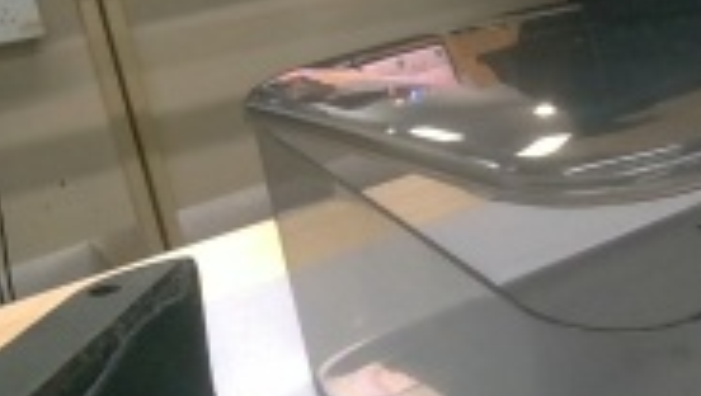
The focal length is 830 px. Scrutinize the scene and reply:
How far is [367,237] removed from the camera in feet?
0.641

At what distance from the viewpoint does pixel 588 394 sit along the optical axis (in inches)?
5.46

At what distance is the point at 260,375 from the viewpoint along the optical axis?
0.301 metres

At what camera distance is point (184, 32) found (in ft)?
4.806

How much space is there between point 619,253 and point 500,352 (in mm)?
204

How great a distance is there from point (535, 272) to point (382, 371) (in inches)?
5.45

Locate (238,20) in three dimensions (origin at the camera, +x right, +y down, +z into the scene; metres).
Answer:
(-0.183, -0.303, 1.499)

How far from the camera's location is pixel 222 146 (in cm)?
156.1

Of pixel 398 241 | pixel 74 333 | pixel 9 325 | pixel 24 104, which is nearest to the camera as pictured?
pixel 74 333

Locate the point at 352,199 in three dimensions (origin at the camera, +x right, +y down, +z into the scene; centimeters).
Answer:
(0.1, 0.1, 19.8)

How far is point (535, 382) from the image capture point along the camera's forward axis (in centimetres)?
14.8

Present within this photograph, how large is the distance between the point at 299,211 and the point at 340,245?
0.026m

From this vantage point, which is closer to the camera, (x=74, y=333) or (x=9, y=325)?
(x=74, y=333)

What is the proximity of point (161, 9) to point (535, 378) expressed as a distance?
4.507ft

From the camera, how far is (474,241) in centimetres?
32.4

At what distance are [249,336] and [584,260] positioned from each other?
0.140 meters

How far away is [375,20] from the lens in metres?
1.607

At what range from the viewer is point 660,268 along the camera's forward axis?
0.324 m

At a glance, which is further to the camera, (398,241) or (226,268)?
(226,268)

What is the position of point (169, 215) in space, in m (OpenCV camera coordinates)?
(-0.311, 0.033, 1.550)

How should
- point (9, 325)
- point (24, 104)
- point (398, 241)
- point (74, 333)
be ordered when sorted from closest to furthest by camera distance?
point (74, 333), point (398, 241), point (9, 325), point (24, 104)

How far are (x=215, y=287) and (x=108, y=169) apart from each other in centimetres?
112.6
